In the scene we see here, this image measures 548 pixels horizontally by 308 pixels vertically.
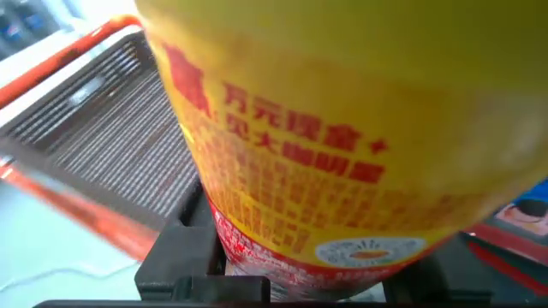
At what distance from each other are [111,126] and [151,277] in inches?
23.79

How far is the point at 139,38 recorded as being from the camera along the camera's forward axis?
618 mm

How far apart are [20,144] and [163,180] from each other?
269 mm

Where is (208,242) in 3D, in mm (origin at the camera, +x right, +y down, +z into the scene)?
(-18, 23, 79)

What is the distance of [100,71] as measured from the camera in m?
0.595

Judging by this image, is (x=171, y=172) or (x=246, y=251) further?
(x=171, y=172)

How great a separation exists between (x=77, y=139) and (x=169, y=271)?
626 millimetres

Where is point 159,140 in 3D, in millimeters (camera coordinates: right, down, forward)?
(-228, -38, 563)

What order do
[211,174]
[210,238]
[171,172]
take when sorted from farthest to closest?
[171,172], [210,238], [211,174]

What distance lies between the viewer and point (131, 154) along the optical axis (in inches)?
21.66

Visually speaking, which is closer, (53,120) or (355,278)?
(355,278)

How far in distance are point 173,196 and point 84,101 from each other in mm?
301

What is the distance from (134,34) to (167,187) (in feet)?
1.180

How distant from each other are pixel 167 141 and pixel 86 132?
0.176m

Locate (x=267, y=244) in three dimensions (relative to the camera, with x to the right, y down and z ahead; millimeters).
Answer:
(-1, 18, 62)

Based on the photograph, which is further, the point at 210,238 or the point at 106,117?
the point at 106,117

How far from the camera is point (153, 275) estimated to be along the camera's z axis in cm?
7.0

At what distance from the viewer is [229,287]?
67 mm

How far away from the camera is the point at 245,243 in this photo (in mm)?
66

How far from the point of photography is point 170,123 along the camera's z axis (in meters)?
0.579

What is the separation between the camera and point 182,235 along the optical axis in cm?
8.0

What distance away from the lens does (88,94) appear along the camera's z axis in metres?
0.596

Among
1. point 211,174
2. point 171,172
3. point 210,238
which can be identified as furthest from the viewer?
point 171,172
